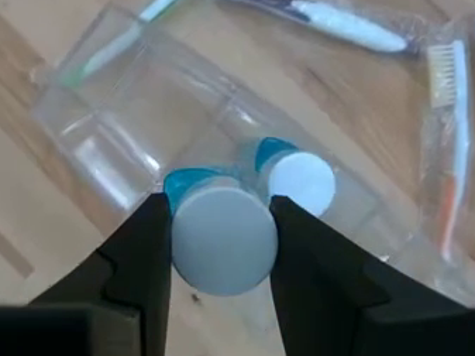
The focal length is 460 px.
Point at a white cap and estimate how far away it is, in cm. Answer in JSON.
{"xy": [223, 225], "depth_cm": 9.0}
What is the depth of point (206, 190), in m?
0.090
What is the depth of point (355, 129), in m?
0.238
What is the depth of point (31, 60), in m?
0.256
